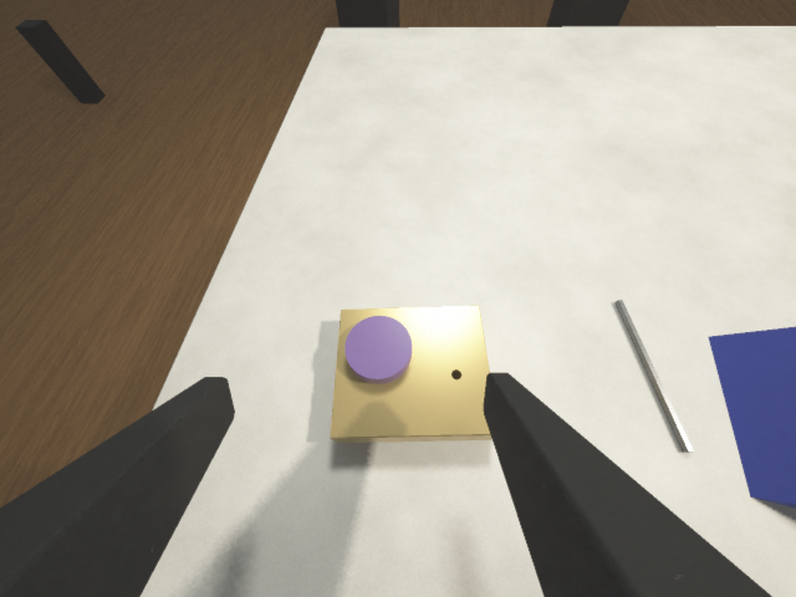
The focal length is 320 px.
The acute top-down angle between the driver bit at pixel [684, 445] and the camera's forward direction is 0 deg.
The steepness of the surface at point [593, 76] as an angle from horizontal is 0 deg.
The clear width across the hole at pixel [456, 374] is 0.5 centimetres.
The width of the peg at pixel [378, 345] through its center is 3.1 centimetres.
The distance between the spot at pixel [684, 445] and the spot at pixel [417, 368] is 12.2 centimetres.
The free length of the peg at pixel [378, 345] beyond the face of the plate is 0.8 centimetres.
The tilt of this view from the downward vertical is 30 deg.
